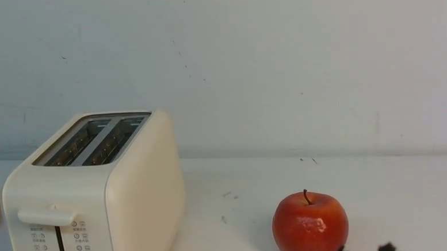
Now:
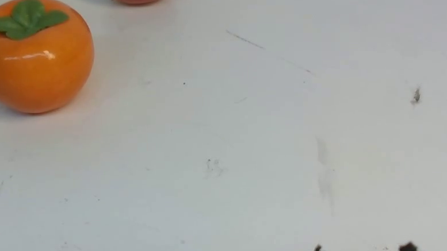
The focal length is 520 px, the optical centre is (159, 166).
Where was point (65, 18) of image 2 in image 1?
out of view
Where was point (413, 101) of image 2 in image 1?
out of view
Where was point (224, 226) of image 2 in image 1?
out of view
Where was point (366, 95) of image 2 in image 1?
out of view
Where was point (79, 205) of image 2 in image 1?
out of view
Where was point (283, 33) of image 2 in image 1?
out of view
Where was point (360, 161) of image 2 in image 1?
out of view
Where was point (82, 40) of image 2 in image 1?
out of view
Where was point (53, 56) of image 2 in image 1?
out of view
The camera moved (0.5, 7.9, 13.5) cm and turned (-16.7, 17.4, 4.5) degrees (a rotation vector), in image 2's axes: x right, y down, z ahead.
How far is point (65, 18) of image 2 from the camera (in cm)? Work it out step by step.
In image 1: out of view, so can't triangulate
Depth by eye: about 36.0 cm
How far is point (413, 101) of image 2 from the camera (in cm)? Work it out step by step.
In image 1: out of view, so can't triangulate
Depth by eye: about 36.3 cm
